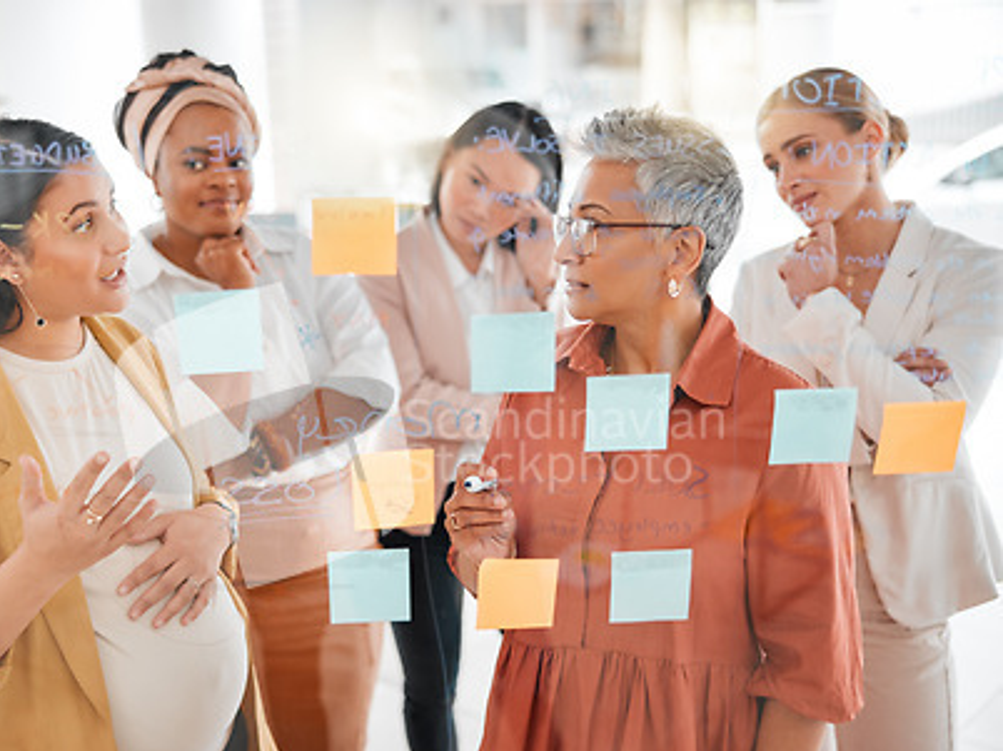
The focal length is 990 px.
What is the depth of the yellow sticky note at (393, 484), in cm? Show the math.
Edges: (352, 489), (435, 489)
Physical size ~ 11.6 cm
Apparent size = 435 - 352 = 83 px
Depth = focal length * physical size / apparent size = 990 * 11.6 / 83 = 138.4 cm
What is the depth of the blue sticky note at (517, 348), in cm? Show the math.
Edges: (469, 351), (556, 351)
Physical size ~ 11.8 cm
Apparent size = 556 - 469 = 87 px
Depth = focal length * physical size / apparent size = 990 * 11.8 / 87 = 134.3 cm
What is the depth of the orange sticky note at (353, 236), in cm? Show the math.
Edges: (310, 236), (397, 235)
Physical size ~ 11.4 cm
Apparent size = sqrt((397 - 310)**2 + (236 - 235)**2) = 87 px
Depth = focal length * physical size / apparent size = 990 * 11.4 / 87 = 129.7 cm
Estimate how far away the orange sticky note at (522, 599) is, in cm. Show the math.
Edges: (476, 594), (556, 594)
Physical size ~ 11.5 cm
Apparent size = 556 - 476 = 80 px
Depth = focal length * physical size / apparent size = 990 * 11.5 / 80 = 142.3 cm
